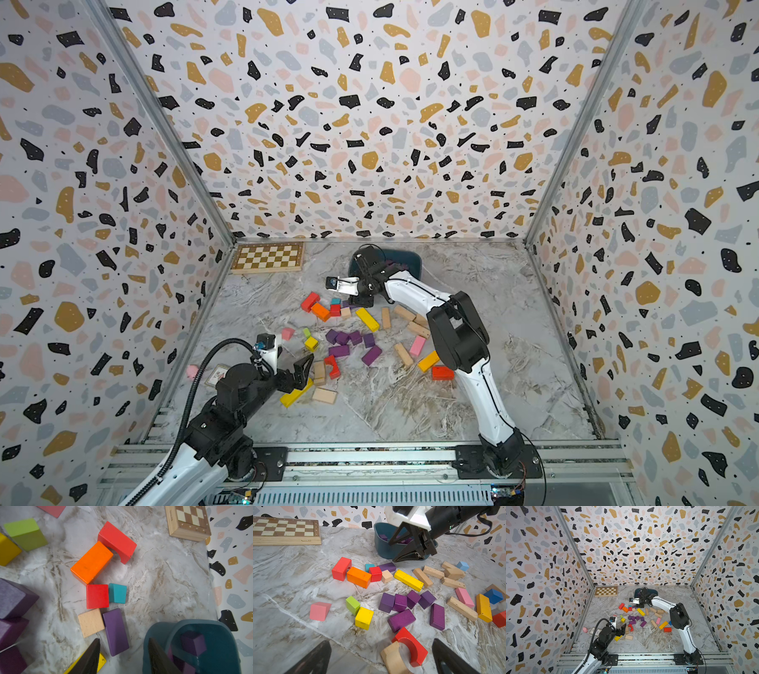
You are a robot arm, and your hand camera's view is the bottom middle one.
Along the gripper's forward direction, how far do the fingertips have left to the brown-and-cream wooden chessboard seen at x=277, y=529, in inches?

The brown-and-cream wooden chessboard seen at x=277, y=529 is 11.5 inches ahead.

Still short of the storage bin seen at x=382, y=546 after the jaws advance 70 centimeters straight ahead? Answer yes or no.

No.

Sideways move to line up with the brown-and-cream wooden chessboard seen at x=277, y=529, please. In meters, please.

I'd say 0.321 meters to the left.

